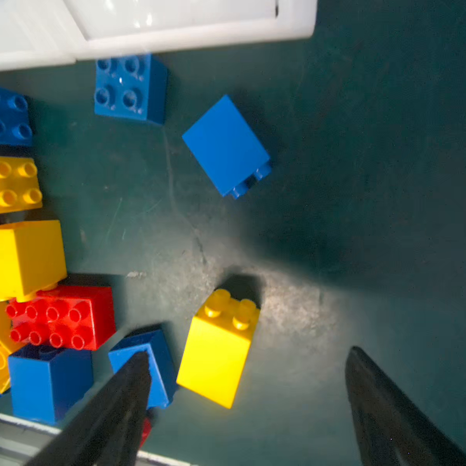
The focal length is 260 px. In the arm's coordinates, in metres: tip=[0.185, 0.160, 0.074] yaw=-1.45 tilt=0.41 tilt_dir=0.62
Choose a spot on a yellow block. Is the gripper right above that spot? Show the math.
Yellow block: at (223, 324)
Going straight down, the gripper lands at: (260, 292)
Gap right in the image ≈ -0.017 m
Gap up in the image ≈ -0.008 m
Image right, in the arm's axes = (cos(yaw), sin(yaw)) = (cos(-1.45), sin(-1.45)) = (0.121, -0.993)
Image up, in the arm's axes = (-sin(yaw), cos(yaw)) = (0.993, 0.121)
Move = gap right × image right + gap up × image up = -0.017 × (0.121, -0.993) + (-0.008) × (0.993, 0.121) = (-0.010, 0.016) m
Target = tip + move = (0.185, 0.160) + (-0.010, 0.016) = (0.175, 0.176) m
Length of the move = √((-0.010)² + 0.016²) = 0.019 m
Lined up (within 0.02 m)? 0.019 < 0.02, so yes
